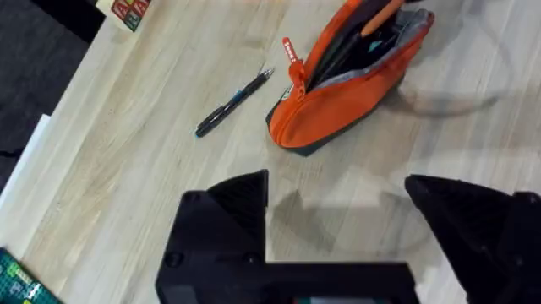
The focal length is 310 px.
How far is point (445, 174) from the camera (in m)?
0.358
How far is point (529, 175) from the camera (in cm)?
34.0
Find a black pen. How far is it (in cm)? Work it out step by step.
Position in the image: (234, 101)
Endpoints: (195, 135), (273, 67)
Span in the image = √((273 − 195)² + (135 − 67)²) = 103 px
Actual span ≈ 14.6 cm
Depth = focal length × actual span ÷ span in the image = 310 × 14.6 ÷ 103 = 43.9 cm
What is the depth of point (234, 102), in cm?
43.5
